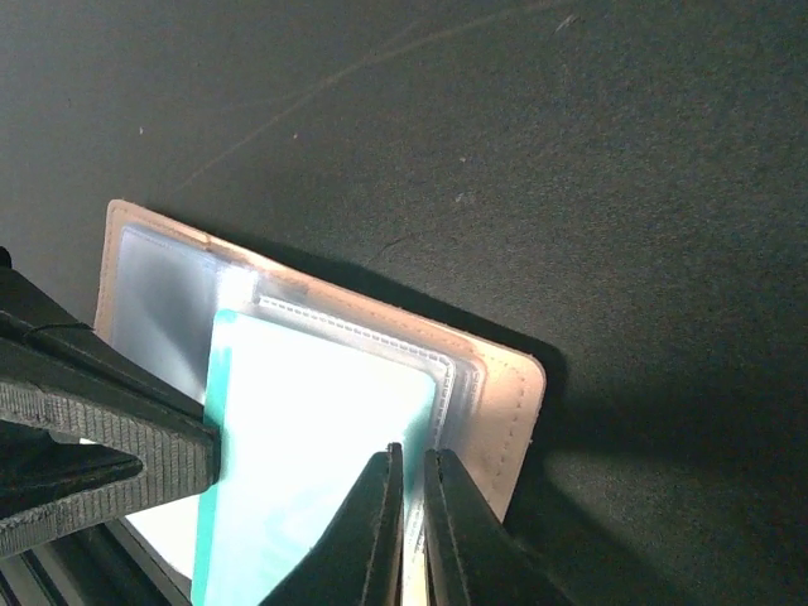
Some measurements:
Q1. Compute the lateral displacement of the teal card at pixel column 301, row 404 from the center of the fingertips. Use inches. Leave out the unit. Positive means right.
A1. -1.0

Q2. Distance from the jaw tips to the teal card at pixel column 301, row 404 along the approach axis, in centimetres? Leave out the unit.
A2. 1.8

